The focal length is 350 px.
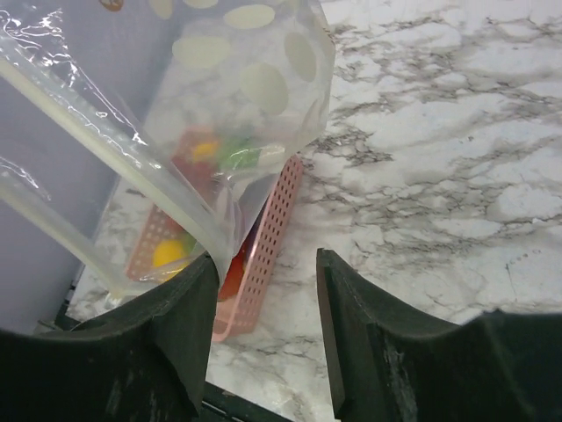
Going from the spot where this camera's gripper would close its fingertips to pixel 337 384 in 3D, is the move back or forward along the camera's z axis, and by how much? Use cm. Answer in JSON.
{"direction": "back", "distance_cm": 4.4}

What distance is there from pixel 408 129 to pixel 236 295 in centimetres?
34.1

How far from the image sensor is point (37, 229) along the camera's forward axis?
652 millimetres

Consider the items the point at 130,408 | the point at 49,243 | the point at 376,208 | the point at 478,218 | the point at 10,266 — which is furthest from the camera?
the point at 49,243

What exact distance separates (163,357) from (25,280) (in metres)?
0.74

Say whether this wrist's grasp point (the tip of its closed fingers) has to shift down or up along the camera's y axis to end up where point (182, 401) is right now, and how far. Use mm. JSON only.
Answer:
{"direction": "down", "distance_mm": 32}

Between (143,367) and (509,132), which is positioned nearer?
(143,367)

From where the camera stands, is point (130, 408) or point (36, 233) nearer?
point (130, 408)

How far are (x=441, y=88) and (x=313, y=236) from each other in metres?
0.29

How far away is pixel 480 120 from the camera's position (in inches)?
18.44

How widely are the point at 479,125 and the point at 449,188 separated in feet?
0.33

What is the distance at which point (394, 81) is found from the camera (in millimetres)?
543

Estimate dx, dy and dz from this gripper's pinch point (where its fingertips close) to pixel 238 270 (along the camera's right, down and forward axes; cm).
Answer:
(-5.8, 6.0, 33.6)

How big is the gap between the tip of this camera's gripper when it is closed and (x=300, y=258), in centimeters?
36.1

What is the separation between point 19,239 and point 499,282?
775 mm

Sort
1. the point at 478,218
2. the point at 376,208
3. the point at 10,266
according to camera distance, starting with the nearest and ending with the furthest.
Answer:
the point at 478,218 → the point at 376,208 → the point at 10,266

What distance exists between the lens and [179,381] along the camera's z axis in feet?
0.30

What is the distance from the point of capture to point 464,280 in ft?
1.35

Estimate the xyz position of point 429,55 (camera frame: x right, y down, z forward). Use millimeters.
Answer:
(228, -246, 533)

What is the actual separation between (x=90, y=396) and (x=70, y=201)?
30.01 inches

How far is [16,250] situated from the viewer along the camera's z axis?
625mm

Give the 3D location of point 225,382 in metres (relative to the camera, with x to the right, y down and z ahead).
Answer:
(-0.084, 0.242, 0.490)

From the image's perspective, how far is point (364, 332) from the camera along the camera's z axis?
69 mm

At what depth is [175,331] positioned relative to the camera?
0.289ft

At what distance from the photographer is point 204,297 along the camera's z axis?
0.12 m

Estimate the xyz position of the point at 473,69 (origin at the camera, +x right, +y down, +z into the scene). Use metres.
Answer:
(0.277, -0.209, 0.496)
